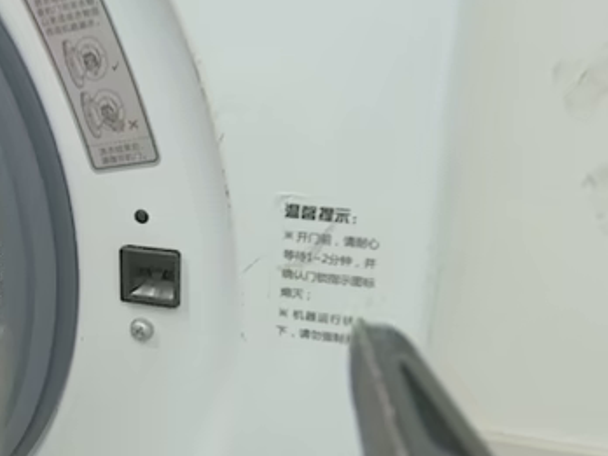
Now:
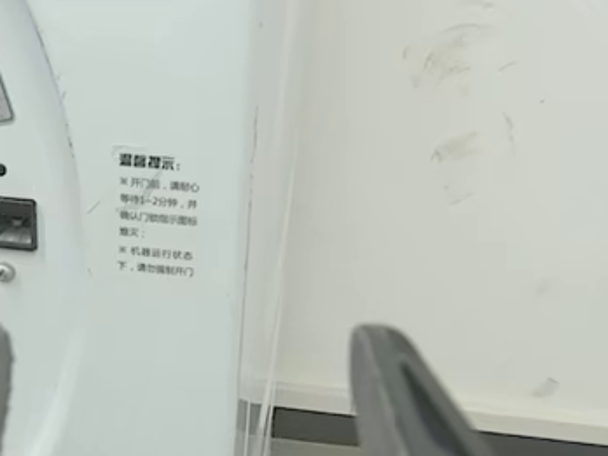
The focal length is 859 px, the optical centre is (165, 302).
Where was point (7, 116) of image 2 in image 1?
[152, 157]
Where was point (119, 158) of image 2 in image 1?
[285, 209]
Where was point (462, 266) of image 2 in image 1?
out of view
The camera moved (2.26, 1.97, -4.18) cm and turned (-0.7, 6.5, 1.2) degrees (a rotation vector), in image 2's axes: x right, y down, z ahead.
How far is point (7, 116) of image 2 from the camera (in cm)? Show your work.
Match in image 1: (152, 157)
Lens distortion: small
Corrected for the turn = (152, 157) rotated by (0.7, -6.5, -1.2) degrees = (51, 146)
Parallax in x = 51 - 7 = 44 px
Pixels from centre = 51 - 165 = -114 px
Depth = (focal length * move right - pixels from centre * move ahead) / parallax = (859 * 2.26 - (-114) * (-4.18)) / 44 = (1941.34 - 476.52) / 44 = 1464.82 / 44 = 33.3 cm
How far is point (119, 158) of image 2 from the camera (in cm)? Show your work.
Match in image 1: (285, 209)
Lens distortion: small
Corrected for the turn = (285, 209) rotated by (0.7, -6.5, -1.2) degrees = (185, 198)
Parallax in x = 185 - 119 = 66 px
Pixels from centre = 185 - 165 = 20 px
Depth = (focal length * move right - pixels from centre * move ahead) / parallax = (859 * 2.26 - 20 * (-4.18)) / 66 = (1941.34 - (-83.6)) / 66 = 2024.94 / 66 = 30.7 cm
